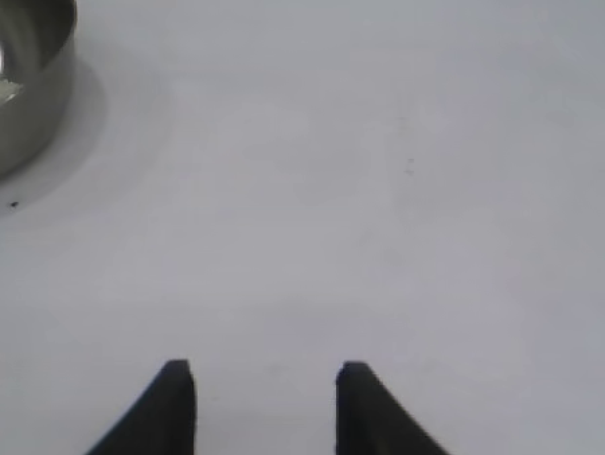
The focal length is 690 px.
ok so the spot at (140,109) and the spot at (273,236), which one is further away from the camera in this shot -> Of the two, the spot at (140,109) and the spot at (273,236), the farther is the spot at (140,109).
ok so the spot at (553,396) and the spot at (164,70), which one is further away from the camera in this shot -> Of the two, the spot at (553,396) and the spot at (164,70), the farther is the spot at (164,70).
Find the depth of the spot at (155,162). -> The estimated depth of the spot at (155,162) from the camera is 47.7 cm.
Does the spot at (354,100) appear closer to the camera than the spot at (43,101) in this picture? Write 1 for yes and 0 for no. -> 0
